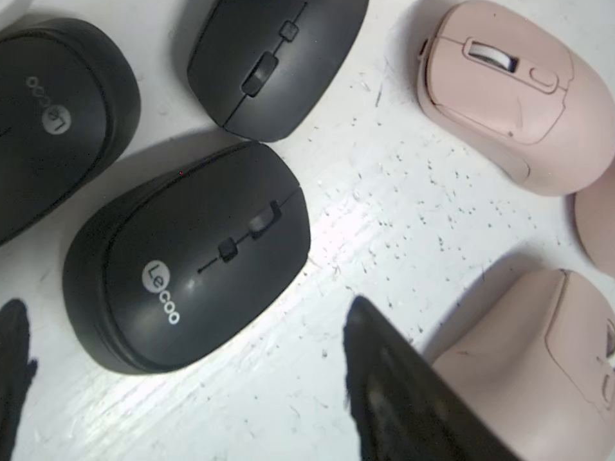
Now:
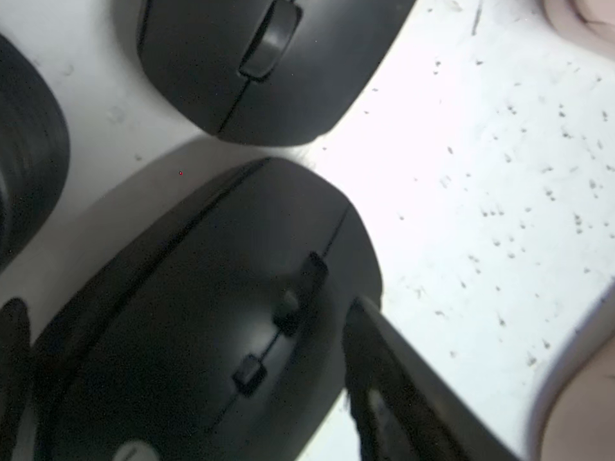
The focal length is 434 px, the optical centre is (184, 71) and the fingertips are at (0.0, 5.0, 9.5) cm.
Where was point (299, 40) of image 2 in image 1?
[274, 78]
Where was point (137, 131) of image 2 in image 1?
[174, 122]
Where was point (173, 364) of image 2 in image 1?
[191, 225]
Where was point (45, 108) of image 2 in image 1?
[132, 92]
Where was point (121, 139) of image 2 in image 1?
[164, 125]
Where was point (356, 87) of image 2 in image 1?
[303, 112]
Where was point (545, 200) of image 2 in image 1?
[419, 223]
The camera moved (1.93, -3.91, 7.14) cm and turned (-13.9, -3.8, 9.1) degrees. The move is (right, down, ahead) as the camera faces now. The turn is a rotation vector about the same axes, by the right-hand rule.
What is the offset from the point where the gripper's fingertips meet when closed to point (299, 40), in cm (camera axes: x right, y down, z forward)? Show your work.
Same point in image 1: (274, 78)
Lens distortion: small
Without the rotation = (274, 78) rotated by (13.9, 3.8, -9.1) degrees = (299, -47)
Shift in y = -47 - 40 = -87 px
Pixels from centre = -47 - 71 = -118 px
Depth = (focal length · move down - pixels from centre · move ahead) / shift = (434 · (-3.91) - (-118) · 7.14) / (-87) = (-1696.94 - (-842.52)) / (-87) = -854.42 / (-87) = 9.8 cm
Right of the camera = (x - centre x) · depth / focal length = (299 - 184) · 9.8 / 434 = 2.6 cm
Down from the camera = (y - centre y) · depth / focal length = (40 - 71) · 9.8 / 434 = -0.7 cm
Offset = (right, down, depth) - fingertips = (2.6, -0.7, 9.8) - (0.0, 5.0, 9.5) = (2.6, -5.7, 0.3) cm
Would the fingertips close on that exact spot? no
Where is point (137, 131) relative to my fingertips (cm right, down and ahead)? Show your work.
Same point in image 1: (174, 122)
Lens distortion: small
Without the rotation = (174, 122) rotated by (13.9, 3.8, -9.1) degrees = (203, 15)
Shift in y = 15 - 131 = -116 px
Pixels from centre = 15 - 71 = -56 px
Depth = (focal length · move down - pixels from centre · move ahead) / shift = (434 · (-3.91) - (-56) · 7.14) / (-116) = (-1696.94 - (-399.84)) / (-116) = -1297.1 / (-116) = 11.2 cm
Right of the camera = (x - centre x) · depth / focal length = (137 - 184) · 11.2 / 434 = -1.2 cm
Down from the camera = (y - centre y) · depth / focal length = (131 - 71) · 11.2 / 434 = 1.5 cm
Offset = (right, down, depth) - fingertips = (-1.2, 1.5, 11.2) - (0.0, 5.0, 9.5) = (-1.2, -3.5, 1.7) cm
Would the fingertips close on that exact spot? no
